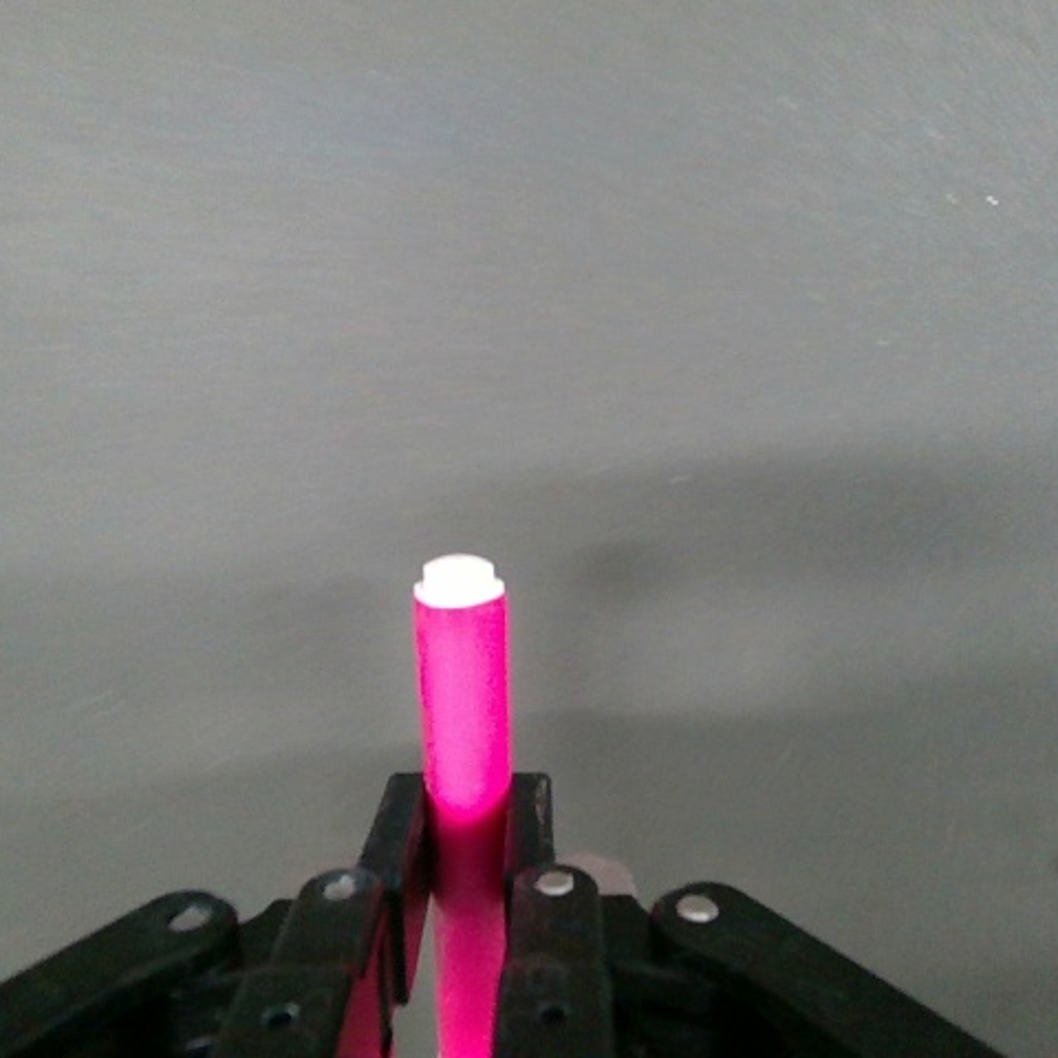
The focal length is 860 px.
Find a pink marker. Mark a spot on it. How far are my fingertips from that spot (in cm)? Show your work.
Where the fingertips would meet: pixel (471, 861), depth ≈ 16.4 cm
Pink marker: pixel (461, 605), depth ≈ 13.3 cm
Ahead = object depth - fingertip depth = 13.3 - 16.4 = -3.1 cm
Right of the fingertips ≈ 0.1 cm
Down from the fingertips ≈ -5.2 cm
Straight-line distance = √(ahead² + right² + down²) = √((-3.1)² + 0.1² + (-5.2)²) = 6.1 cm
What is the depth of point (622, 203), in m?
0.180
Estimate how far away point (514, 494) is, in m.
0.193
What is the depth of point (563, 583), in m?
0.198
